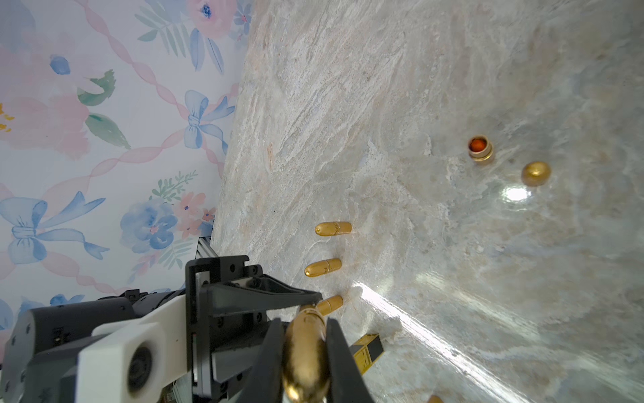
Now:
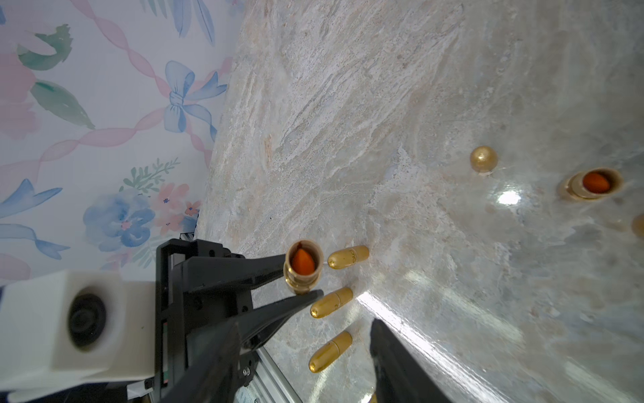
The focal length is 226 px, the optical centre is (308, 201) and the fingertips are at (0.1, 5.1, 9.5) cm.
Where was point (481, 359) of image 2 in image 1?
[435, 295]
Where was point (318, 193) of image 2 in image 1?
[311, 185]
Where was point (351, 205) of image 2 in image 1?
[336, 191]
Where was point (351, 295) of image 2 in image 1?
[339, 263]
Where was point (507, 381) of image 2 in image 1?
[454, 308]
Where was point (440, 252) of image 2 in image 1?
[402, 217]
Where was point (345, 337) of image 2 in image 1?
[336, 298]
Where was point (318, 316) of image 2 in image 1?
[310, 275]
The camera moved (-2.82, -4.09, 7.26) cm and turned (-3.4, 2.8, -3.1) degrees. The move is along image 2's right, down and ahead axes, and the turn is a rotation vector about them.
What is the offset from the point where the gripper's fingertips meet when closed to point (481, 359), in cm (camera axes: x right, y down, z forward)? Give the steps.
Same point in image 1: (435, 295)
Lens distortion: small
Corrected for the turn = (435, 295) rotated by (3.4, -2.8, 3.1) degrees = (414, 284)
Shift in y = 284 - 359 = -75 px
Pixels from centre = 284 - 201 = 83 px
Depth = (focal length * move down - pixels from centre * move ahead) / shift = (226 * (-4.09) - 83 * 7.26) / (-75) = (-924.34 - 602.58) / (-75) = -1526.92 / (-75) = 20.4 cm
Right of the camera: about 15.8 cm
Down from the camera: about 13.4 cm
Offset = (right, down, depth) - fingertips = (15.8, 13.4, 20.4) - (0.1, 5.1, 9.5) = (15.7, 8.3, 10.9) cm
Between the fingers? no
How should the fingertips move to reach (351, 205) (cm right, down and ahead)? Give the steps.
Same point in image 1: (336, 191)
Lens distortion: small
Corrected for the turn = (336, 191) rotated by (3.4, -2.8, 3.1) degrees = (326, 179)
Shift in y = 179 - 205 = -26 px
Pixels from centre = 179 - 201 = -22 px
Depth = (focal length * move down - pixels from centre * move ahead) / shift = (226 * (-4.09) - (-22) * 7.26) / (-26) = (-924.34 - (-159.72)) / (-26) = -764.62 / (-26) = 29.4 cm
Right of the camera = (x - centre x) * depth / focal length = (351 - 308) * 29.4 / 226 = 5.6 cm
Down from the camera = (y - centre y) * depth / focal length = (205 - 201) * 29.4 / 226 = 0.5 cm
Offset = (right, down, depth) - fingertips = (5.6, 0.5, 29.4) - (0.1, 5.1, 9.5) = (5.5, -4.6, 19.9) cm
Between the fingers? no
